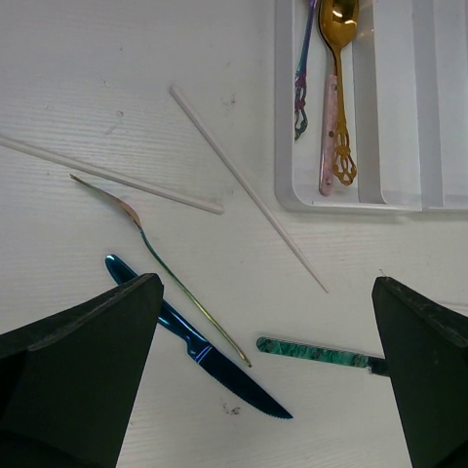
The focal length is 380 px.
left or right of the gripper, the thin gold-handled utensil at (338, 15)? right
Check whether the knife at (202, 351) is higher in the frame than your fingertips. no
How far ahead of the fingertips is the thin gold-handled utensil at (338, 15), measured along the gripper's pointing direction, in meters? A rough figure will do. 0.31 meters
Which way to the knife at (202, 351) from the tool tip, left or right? left
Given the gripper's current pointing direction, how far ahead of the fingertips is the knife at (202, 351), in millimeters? 48 millimeters
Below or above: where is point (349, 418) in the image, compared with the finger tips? below
